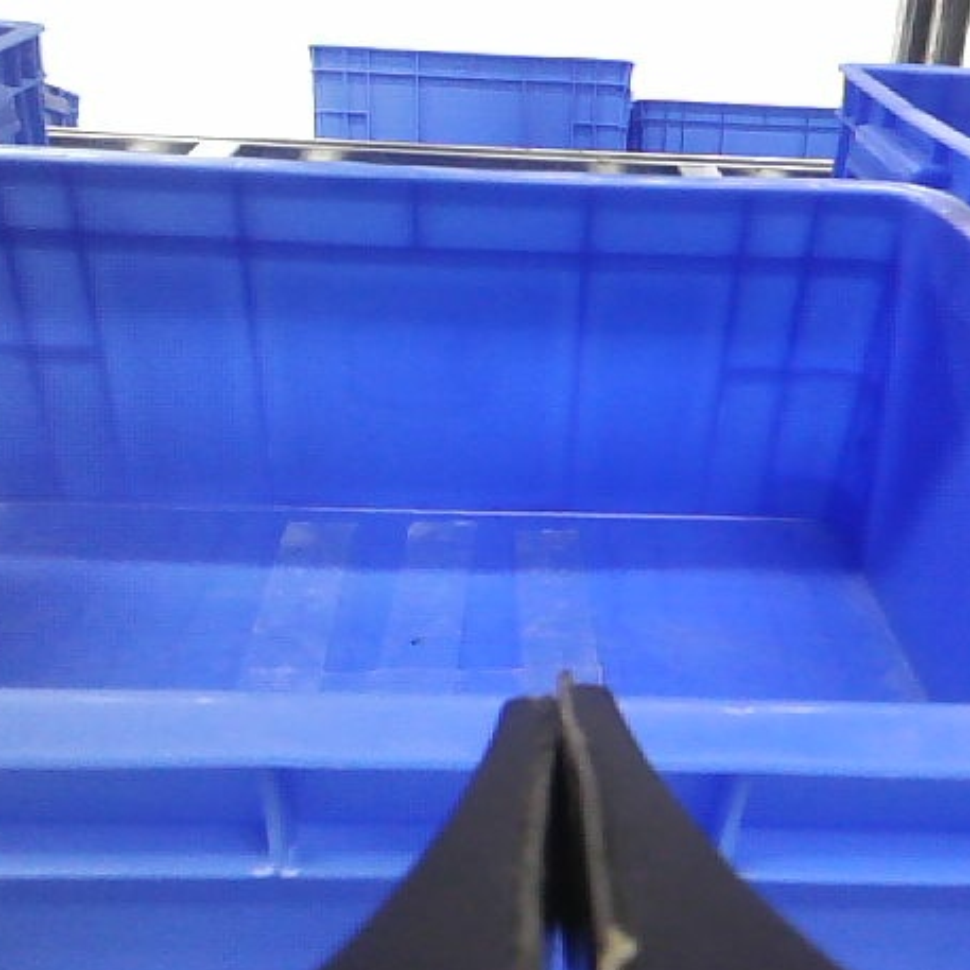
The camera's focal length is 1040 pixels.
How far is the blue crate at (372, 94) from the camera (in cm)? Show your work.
True span: about 42.6 cm
Opposite edges: (315, 91), (629, 105)
Apparent span = sqrt((629 - 315)^2 + (105 - 91)^2) = 314 px
Depth = focal length * true span / apparent span = 1040 * 42.6 / 314 = 141.1 cm
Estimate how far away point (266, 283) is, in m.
0.431
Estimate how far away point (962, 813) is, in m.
0.166
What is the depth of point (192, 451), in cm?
47.1
